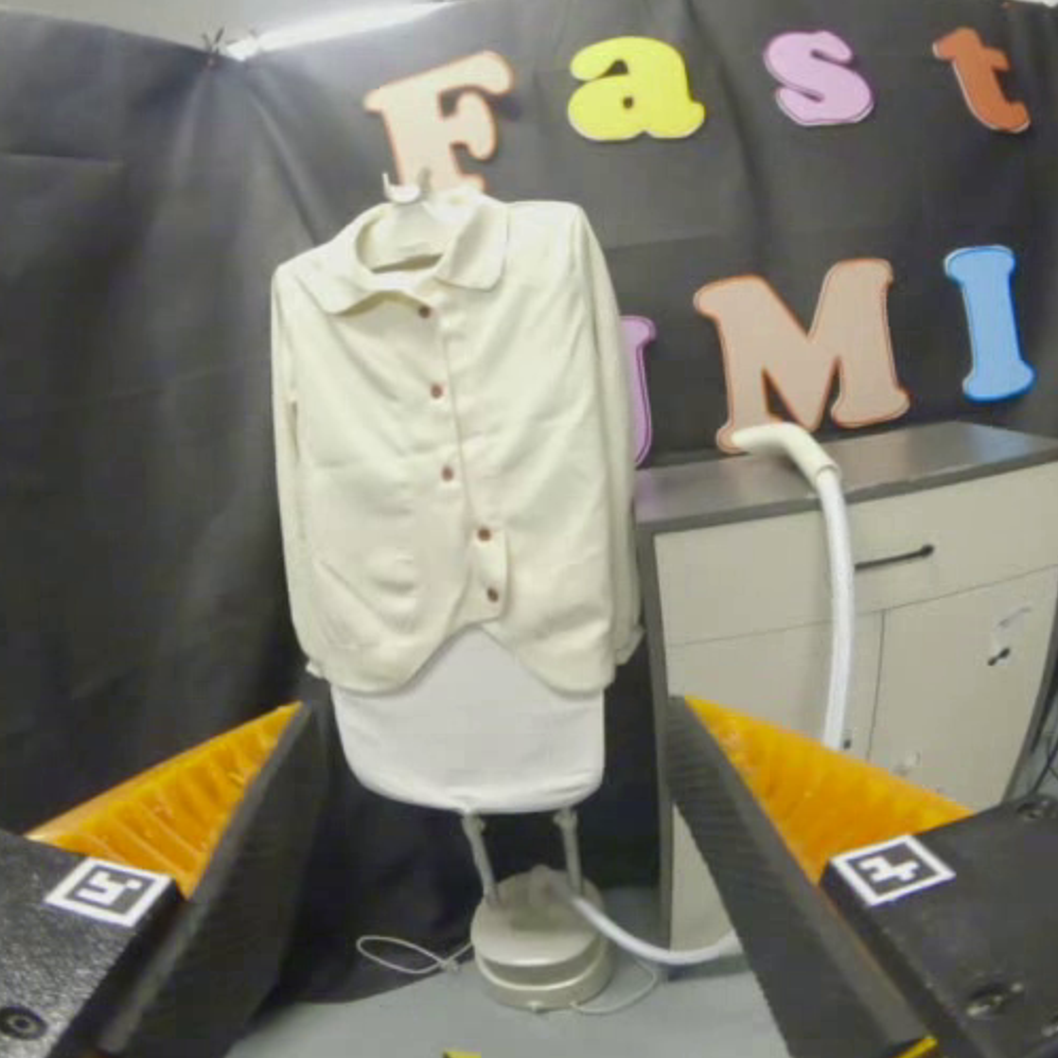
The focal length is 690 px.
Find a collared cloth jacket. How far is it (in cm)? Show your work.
Location: (448, 361)
Opposite edges: (277, 452), (631, 436)
Size in the image = √((631 − 277)² + (452 − 436)²) = 354 px
Real size ≈ 42.2 cm
Distance = focal length × real size / size in the image = 690 × 42.2 / 354 = 82.3 cm
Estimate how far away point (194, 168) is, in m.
0.96
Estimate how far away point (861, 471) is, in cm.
73.9
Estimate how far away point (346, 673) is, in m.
0.80
